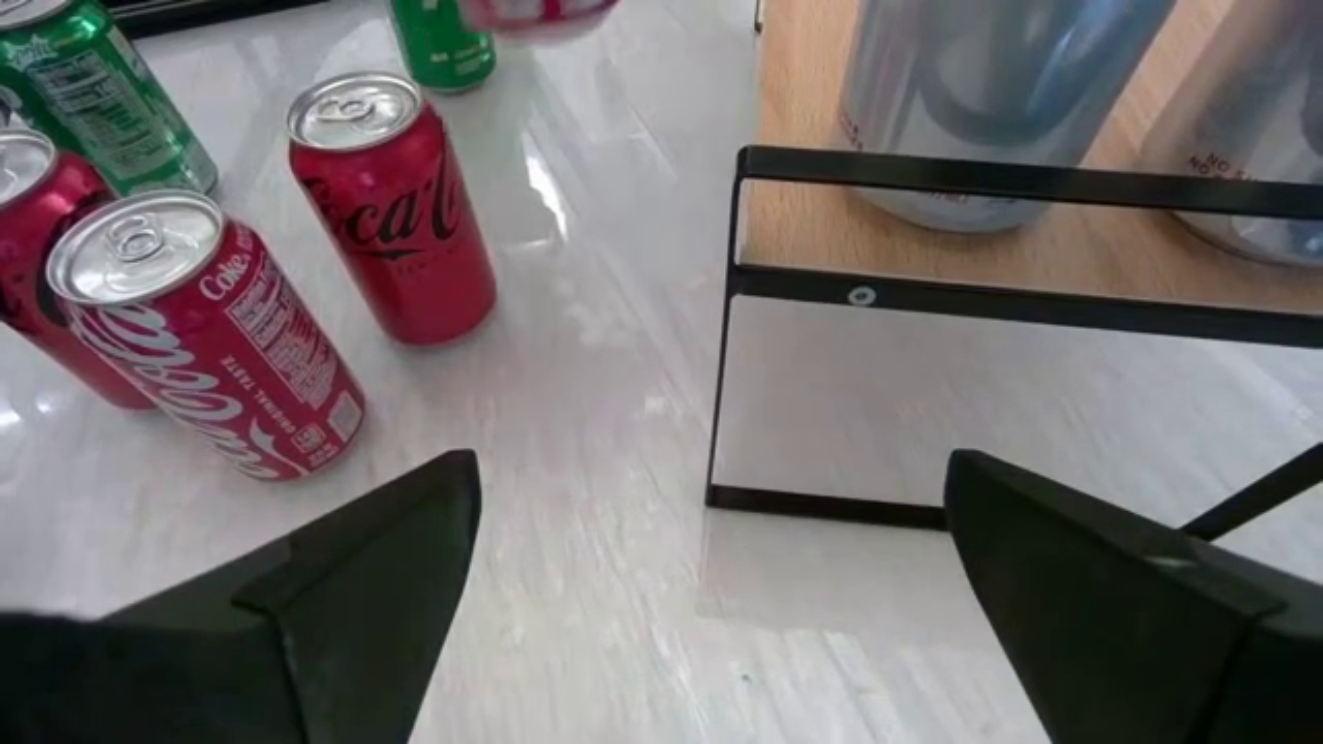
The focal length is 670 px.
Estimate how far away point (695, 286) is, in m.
0.37
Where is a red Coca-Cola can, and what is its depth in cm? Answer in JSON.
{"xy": [375, 164], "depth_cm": 25.8}
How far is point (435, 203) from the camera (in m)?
0.28
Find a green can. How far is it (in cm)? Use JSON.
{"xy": [447, 52], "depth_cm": 45.4}
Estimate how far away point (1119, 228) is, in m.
0.18
